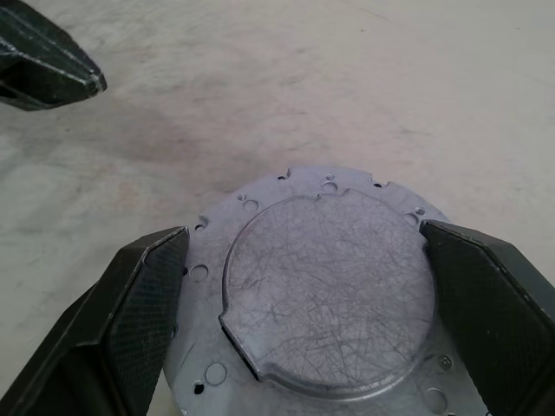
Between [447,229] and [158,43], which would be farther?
[158,43]

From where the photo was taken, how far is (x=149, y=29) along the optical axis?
0.267 meters

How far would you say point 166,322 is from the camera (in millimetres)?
79

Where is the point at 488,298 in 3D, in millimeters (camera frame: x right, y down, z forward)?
(43, 18, 67)

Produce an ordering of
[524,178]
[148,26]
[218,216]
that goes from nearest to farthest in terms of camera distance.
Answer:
[218,216] < [524,178] < [148,26]

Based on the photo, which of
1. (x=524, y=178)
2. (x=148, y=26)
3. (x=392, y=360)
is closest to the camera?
(x=392, y=360)

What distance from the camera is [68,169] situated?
0.176 meters

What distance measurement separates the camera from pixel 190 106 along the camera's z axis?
0.661 feet

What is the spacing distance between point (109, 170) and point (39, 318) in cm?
7.6

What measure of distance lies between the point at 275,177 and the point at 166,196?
0.070m

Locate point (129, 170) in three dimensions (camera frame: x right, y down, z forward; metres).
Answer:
(-0.073, -0.019, 0.172)

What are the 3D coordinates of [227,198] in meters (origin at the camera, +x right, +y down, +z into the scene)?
(-0.015, -0.003, 0.110)

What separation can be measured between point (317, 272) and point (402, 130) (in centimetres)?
12.2

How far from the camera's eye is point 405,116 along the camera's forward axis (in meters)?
0.187

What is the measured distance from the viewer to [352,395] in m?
0.075

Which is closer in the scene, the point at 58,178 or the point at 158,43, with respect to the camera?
the point at 58,178

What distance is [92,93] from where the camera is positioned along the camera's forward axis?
109 mm

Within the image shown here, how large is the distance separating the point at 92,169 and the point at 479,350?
17.9 centimetres

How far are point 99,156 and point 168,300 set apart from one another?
0.426 feet

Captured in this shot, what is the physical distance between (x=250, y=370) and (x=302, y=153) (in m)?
0.121

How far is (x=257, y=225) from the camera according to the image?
0.098 m

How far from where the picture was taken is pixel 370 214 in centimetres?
10.0

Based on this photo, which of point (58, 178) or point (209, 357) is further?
point (58, 178)
